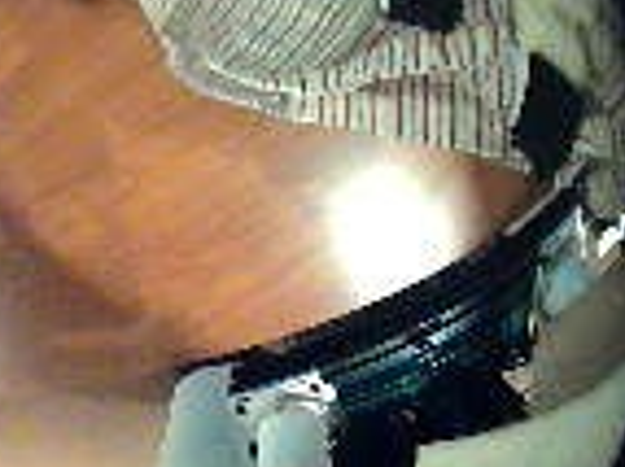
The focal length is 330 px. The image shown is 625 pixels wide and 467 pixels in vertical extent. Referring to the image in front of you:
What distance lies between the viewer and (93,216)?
0.215 meters

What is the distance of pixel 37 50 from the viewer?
0.147 meters

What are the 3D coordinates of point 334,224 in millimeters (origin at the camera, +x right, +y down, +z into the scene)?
(16, -6, 273)

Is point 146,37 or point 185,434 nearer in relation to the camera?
point 146,37

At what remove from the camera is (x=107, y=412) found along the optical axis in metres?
1.534

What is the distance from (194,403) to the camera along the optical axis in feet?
3.645

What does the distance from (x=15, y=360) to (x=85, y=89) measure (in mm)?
352

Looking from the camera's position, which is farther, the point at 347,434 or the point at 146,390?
the point at 146,390

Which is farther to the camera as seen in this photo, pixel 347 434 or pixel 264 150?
pixel 347 434

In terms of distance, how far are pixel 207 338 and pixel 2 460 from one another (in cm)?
376.6

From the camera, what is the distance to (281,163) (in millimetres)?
239

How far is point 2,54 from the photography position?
13.7 centimetres

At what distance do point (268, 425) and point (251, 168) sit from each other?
1.166 ft

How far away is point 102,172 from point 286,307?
193mm

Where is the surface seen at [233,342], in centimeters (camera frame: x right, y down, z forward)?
(-6.6, 10.3, 31.1)

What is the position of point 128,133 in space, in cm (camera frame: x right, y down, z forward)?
(-11.6, -7.2, 19.6)

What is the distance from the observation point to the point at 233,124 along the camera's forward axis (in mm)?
216

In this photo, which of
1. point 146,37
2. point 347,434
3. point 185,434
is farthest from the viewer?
point 185,434

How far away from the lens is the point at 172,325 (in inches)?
11.26

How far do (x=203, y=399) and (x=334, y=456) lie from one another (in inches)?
31.05

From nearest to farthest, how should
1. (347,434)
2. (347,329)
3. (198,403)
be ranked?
1. (347,329)
2. (347,434)
3. (198,403)

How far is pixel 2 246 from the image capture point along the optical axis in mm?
201

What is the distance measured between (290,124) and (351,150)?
0.048m
